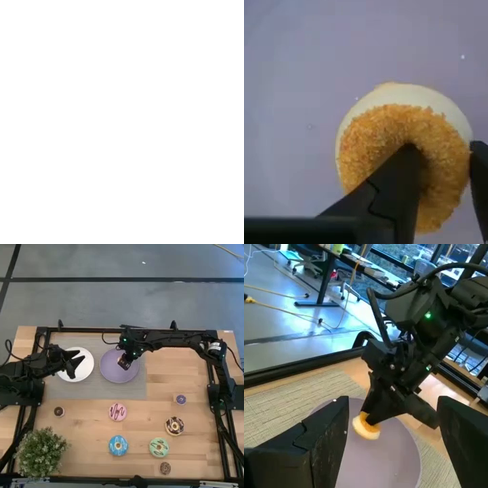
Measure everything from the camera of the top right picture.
How much deeper does point (311, 139) sit in the image than the orange mini donut seen at (375, 134)?
A: 5.4 centimeters B: 16.5 centimeters C: 9.4 centimeters D: 28.9 centimeters
-> A
How far from the camera would you say point (371, 138) is?
A: 10.1 centimeters B: 16.5 centimeters C: 43.6 centimeters D: 26.8 centimeters
-> A
Compute the norm of the vector from the orange mini donut seen at (375, 134) to point (405, 176).
A: 1.0 centimeters B: 10.4 centimeters C: 4.8 centimeters D: 2.2 centimeters
-> D
need distance point (311, 139) to point (392, 183)
A: 4.8 centimeters B: 8.5 centimeters C: 2.7 centimeters
-> B
